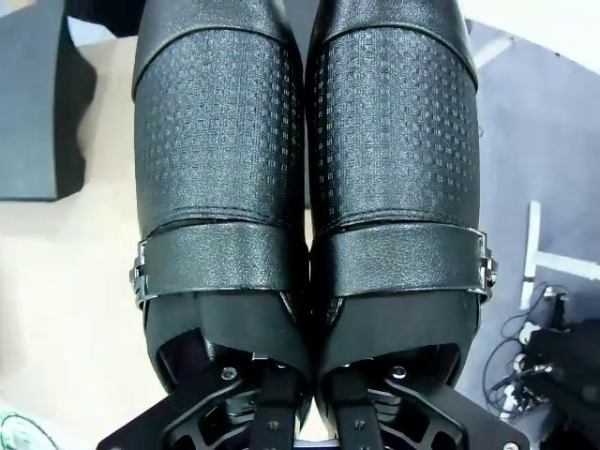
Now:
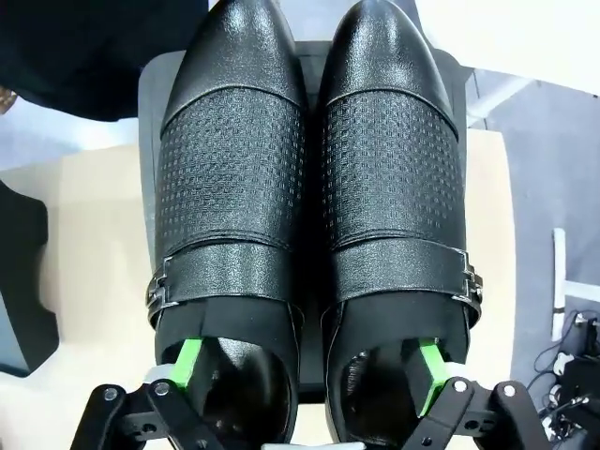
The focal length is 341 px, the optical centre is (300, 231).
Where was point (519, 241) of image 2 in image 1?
[495, 207]
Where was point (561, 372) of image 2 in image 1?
[526, 341]
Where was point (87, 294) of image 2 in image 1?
[121, 142]
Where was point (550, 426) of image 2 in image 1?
[513, 394]
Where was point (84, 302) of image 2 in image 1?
[117, 148]
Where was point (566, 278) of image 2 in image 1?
[538, 249]
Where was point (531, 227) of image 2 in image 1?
[507, 196]
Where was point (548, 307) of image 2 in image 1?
[519, 276]
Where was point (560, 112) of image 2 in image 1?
[547, 98]
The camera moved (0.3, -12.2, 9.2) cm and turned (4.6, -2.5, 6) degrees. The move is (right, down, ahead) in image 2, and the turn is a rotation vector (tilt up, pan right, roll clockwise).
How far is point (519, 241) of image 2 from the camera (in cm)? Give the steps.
Same point in image 1: (495, 207)
Lens distortion: too large to triangulate
Depth by eye ≈ 111.1 cm
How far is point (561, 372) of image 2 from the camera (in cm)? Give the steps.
Same point in image 1: (526, 341)
Lens distortion: too large to triangulate
Depth by eye ≈ 103.3 cm
